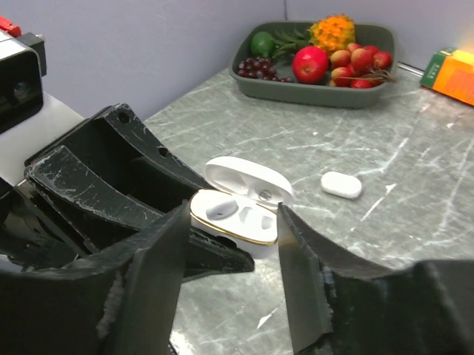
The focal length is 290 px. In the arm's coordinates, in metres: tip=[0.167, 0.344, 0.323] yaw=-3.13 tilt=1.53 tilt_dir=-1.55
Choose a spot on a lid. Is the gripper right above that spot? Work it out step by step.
Lid: at (232, 175)
Spot straight below the gripper: (234, 217)
Offset right in the picture ≈ 0.000 m
Offset up in the picture ≈ 0.023 m
Picture right, in the arm's axes = (cos(yaw), sin(yaw)) = (cos(-3.13), sin(-3.13)) = (-1.000, -0.012)
Picture up, in the arm's axes = (-sin(yaw), cos(yaw)) = (0.012, -1.000)
Move = offset right × picture right + offset up × picture up = 0.000 × (-1.000, -0.012) + 0.023 × (0.012, -1.000) = (0.000, -0.023) m
New position = tip + move = (0.167, 0.344) + (0.000, -0.023) = (0.167, 0.321) m
Distance to move = √(0.000² + (-0.023)²) = 0.023 m
Lined up (within 0.02 m)? 0.023 ≥ 0.02, so no
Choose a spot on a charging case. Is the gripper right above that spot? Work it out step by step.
Charging case: at (255, 186)
Spot straight below the gripper: (234, 217)
Offset right in the picture ≈ 0.011 m
Offset up in the picture ≈ 0.018 m
Picture right, in the arm's axes = (cos(yaw), sin(yaw)) = (cos(-3.13), sin(-3.13)) = (-1.000, -0.012)
Picture up, in the arm's axes = (-sin(yaw), cos(yaw)) = (0.012, -1.000)
Move = offset right × picture right + offset up × picture up = 0.011 × (-1.000, -0.012) + 0.018 × (0.012, -1.000) = (-0.011, -0.018) m
New position = tip + move = (0.167, 0.344) + (-0.011, -0.018) = (0.156, 0.326) m
Distance to move = √((-0.011)² + (-0.018)²) = 0.021 m
Lined up (within 0.02 m)? 0.021 ≥ 0.02, so no
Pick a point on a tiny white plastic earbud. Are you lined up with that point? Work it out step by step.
Tiny white plastic earbud: at (226, 208)
Spot straight below the gripper: (234, 217)
Offset right in the picture ≈ -0.005 m
Offset up in the picture ≈ 0.005 m
Picture right, in the arm's axes = (cos(yaw), sin(yaw)) = (cos(-3.13), sin(-3.13)) = (-1.000, -0.012)
Picture up, in the arm's axes = (-sin(yaw), cos(yaw)) = (0.012, -1.000)
Move = offset right × picture right + offset up × picture up = -0.005 × (-1.000, -0.012) + 0.005 × (0.012, -1.000) = (0.005, -0.005) m
New position = tip + move = (0.167, 0.344) + (0.005, -0.005) = (0.172, 0.339) m
Distance to move = √(0.005² + (-0.005)²) = 0.007 m
Lined up (within 0.02 m)? 0.007 < 0.02, so yes
